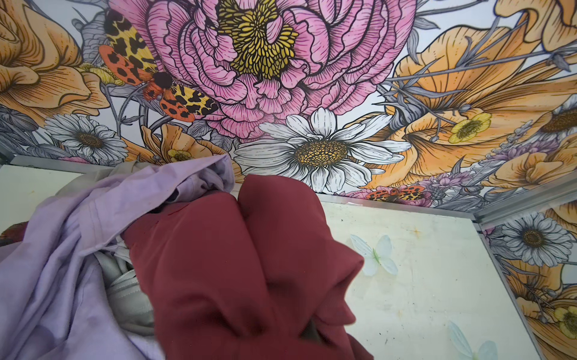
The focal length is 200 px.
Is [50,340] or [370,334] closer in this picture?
[50,340]

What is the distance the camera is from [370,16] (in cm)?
22.6

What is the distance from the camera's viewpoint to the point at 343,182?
0.491 meters

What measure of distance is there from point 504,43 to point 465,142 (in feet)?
0.574

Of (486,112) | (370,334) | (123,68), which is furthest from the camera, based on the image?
(370,334)

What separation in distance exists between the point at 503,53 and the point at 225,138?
412mm

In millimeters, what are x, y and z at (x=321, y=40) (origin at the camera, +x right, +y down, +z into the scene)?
(49, -152, 246)

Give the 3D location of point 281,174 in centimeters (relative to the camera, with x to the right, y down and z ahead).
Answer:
(-0.1, 0.1, 46.8)

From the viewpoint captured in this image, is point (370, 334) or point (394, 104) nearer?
point (394, 104)

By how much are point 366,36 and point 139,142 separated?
1.380 ft

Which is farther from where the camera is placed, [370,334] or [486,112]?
[370,334]

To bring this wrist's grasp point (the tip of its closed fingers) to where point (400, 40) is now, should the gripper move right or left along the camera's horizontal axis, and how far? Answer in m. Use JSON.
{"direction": "right", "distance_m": 0.144}

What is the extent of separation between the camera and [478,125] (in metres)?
0.343

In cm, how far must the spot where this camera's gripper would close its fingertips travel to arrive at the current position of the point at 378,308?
41.4

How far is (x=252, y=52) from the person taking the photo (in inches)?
10.17

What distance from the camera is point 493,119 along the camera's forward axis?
0.332 metres

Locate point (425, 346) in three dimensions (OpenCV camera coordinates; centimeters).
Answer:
(27.3, 30.8, 38.4)

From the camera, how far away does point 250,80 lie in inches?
11.36

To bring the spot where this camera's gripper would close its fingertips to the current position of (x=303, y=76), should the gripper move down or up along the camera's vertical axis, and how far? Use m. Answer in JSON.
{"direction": "up", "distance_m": 0.178}

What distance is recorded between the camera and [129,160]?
437 millimetres

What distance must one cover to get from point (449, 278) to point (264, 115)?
21.38 inches

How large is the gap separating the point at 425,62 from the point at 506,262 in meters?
0.638

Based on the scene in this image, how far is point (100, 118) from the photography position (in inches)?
13.72

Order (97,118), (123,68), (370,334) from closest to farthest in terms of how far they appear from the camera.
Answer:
(123,68) → (97,118) → (370,334)

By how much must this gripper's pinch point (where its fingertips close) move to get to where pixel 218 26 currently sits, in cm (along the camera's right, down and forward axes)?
(-7.3, -21.3, 14.3)

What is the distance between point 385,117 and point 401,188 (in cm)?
24.9

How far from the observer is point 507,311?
1.500ft
